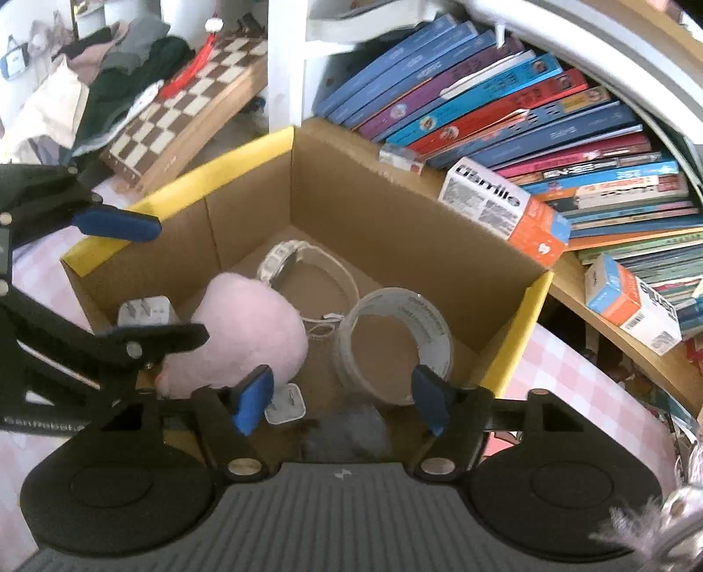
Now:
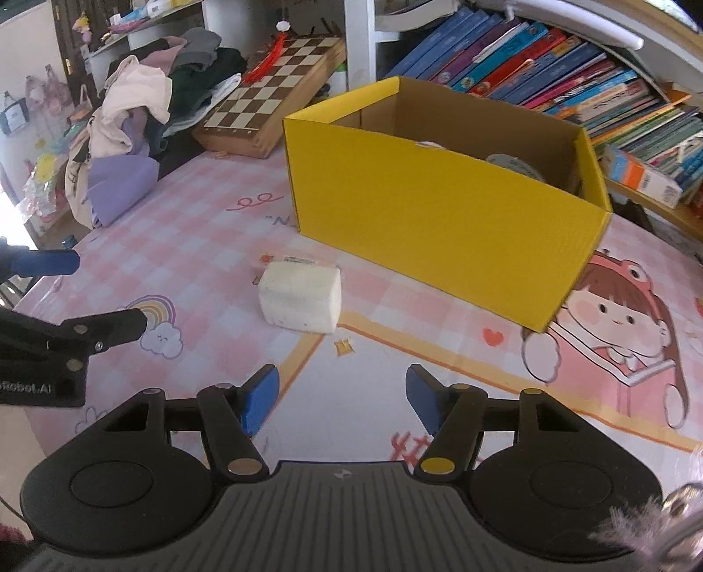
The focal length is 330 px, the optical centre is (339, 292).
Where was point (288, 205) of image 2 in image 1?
hidden
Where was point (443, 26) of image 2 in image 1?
[409, 39]
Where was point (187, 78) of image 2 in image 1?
[109, 85]
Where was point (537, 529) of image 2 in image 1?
on the gripper
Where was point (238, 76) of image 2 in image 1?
[155, 88]
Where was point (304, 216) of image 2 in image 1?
hidden
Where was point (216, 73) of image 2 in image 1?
[146, 75]
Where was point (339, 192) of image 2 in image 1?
hidden
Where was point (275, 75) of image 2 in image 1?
[188, 93]
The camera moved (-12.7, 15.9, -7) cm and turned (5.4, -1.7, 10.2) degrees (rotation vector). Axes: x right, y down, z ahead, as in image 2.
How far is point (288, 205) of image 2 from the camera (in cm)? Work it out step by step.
Same point in image 1: hidden, so can't triangulate
Depth ≈ 34.9 cm
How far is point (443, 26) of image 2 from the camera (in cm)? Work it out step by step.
Same point in image 1: (409, 39)
Lens distortion: too large to triangulate
Depth ≈ 37.6 cm
